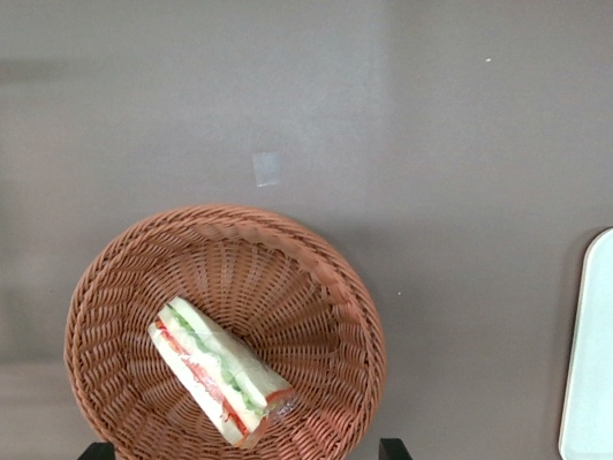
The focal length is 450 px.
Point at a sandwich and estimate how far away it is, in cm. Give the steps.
Location: (218, 370)
Edges: (190, 394), (241, 343)
Span in pixels = sqrt((241 - 190)^2 + (394 - 343)^2) = 72 px
Physical span ≈ 6.4 cm
Distance from the camera = focal length * physical span / span in pixels = 450 * 6.4 / 72 = 40.0 cm
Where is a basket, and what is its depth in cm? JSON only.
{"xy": [113, 289], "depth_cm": 41.9}
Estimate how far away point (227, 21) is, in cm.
39.1
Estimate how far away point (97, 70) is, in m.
0.41
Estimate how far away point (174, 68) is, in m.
0.40
